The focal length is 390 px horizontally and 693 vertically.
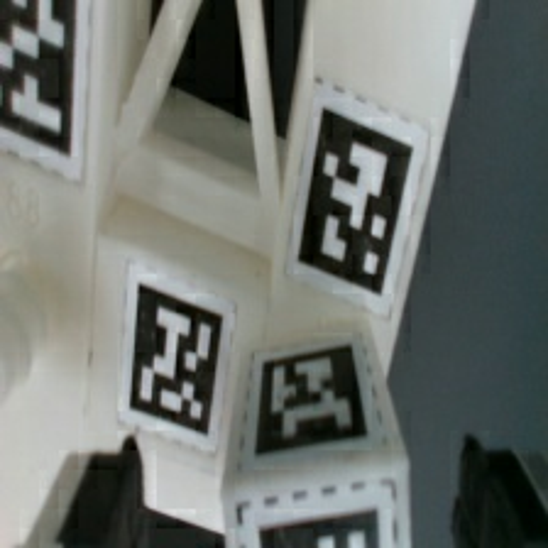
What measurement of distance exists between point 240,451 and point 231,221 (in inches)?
1.37

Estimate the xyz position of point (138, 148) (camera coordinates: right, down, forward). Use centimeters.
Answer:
(-3.3, -1.6, 9.3)

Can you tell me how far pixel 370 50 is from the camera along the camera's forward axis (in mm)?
79

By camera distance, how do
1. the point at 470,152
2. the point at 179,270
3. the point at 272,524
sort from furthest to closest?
1. the point at 470,152
2. the point at 179,270
3. the point at 272,524

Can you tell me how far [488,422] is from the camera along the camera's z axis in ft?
0.705

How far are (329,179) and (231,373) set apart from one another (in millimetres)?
36

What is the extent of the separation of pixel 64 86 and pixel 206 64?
3.78 inches

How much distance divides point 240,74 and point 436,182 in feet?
0.317

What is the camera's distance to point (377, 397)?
75mm

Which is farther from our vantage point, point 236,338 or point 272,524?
point 236,338

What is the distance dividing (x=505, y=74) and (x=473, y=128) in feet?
0.059

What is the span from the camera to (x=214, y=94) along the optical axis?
17.4 centimetres

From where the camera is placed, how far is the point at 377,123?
3.23 inches

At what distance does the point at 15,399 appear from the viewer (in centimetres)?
9.9

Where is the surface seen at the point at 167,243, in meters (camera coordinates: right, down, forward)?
(-0.026, -0.004, 0.092)

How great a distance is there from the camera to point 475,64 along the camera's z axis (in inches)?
6.82

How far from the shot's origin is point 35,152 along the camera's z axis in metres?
0.084

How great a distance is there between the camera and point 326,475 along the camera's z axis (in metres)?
0.066

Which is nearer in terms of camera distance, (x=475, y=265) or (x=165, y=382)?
(x=165, y=382)

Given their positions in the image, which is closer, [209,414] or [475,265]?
[209,414]

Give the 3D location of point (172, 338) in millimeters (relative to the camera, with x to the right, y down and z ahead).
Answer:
(-26, 10, 94)

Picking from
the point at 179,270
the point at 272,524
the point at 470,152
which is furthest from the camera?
the point at 470,152
